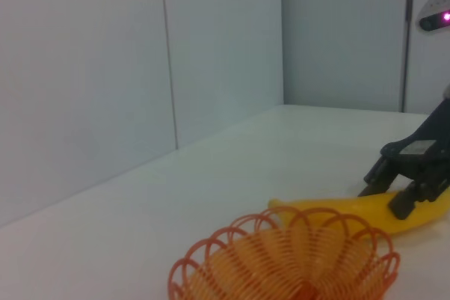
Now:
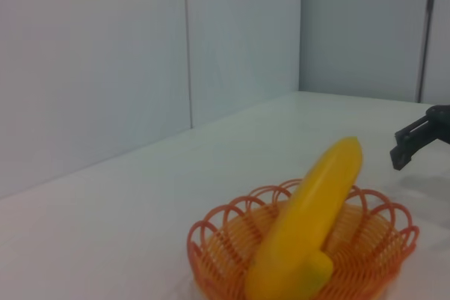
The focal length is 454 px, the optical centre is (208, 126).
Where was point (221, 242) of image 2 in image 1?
[204, 279]
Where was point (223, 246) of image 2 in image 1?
[205, 282]
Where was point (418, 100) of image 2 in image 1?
[402, 109]
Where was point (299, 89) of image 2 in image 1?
[283, 101]
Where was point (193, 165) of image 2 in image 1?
[178, 189]
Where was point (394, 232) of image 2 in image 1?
[376, 258]
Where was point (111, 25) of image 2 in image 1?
[90, 52]
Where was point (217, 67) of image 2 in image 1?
[200, 87]
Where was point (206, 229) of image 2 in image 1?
[188, 266]
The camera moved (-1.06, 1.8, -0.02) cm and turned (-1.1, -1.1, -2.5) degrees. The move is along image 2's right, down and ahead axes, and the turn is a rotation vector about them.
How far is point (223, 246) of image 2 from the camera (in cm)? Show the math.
In image 1: (205, 282)
Lens distortion: small
Corrected for the turn = (205, 282) rotated by (1.1, 1.1, 2.5) degrees = (207, 272)
Disparity in y = 272 − 246 = 26 px
Pixels from centre = 272 − 126 = 146 px
Depth = (focal length × move down − pixels from centre × move ahead) ÷ disparity = (454 × 1.8 − 146 × (-0.02)) ÷ 26 = (817.2 − (-2.92)) ÷ 26 = 820.12 ÷ 26 = 31.5 cm
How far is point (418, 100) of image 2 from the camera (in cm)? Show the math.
In image 1: (402, 109)
Lens distortion: small
Corrected for the turn = (402, 109) rotated by (1.1, 1.1, 2.5) degrees = (413, 109)
Disparity in y = 109 − 100 = 9 px, too small to triangulate
Estimated depth ≈ 92.6 cm
